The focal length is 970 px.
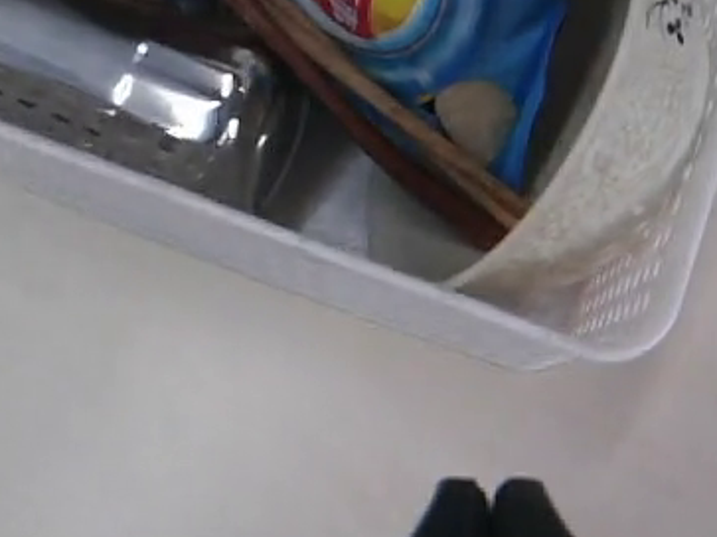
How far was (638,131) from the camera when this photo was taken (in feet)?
0.744

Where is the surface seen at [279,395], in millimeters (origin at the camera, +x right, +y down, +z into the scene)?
(-25, 41, 313)

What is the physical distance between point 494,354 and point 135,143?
120 millimetres

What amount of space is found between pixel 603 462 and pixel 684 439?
0.094 feet

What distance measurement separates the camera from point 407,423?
311 mm

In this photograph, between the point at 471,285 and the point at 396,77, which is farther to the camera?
the point at 396,77

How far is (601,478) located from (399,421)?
0.068 m

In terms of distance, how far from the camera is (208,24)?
0.925 ft

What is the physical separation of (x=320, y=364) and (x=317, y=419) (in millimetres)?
18

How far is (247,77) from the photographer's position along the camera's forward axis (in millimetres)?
273

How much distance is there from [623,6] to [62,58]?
0.149 meters

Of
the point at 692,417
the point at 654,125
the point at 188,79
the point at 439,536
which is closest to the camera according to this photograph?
the point at 439,536

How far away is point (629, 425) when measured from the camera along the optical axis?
1.021 ft

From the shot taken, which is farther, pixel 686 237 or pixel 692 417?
pixel 692 417

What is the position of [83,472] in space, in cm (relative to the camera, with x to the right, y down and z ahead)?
(-8.3, 6.2, 30.6)

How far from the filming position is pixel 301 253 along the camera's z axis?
240mm

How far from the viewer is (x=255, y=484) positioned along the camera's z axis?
306mm

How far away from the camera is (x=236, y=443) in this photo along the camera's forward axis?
30.9 centimetres

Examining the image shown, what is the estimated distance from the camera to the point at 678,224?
0.790 ft

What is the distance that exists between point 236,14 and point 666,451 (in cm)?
19.0

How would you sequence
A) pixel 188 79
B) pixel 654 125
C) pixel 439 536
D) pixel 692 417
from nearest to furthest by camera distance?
pixel 439 536
pixel 654 125
pixel 188 79
pixel 692 417

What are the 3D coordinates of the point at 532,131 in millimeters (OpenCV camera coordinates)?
(52, -41, 290)

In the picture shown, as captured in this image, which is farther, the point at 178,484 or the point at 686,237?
the point at 178,484
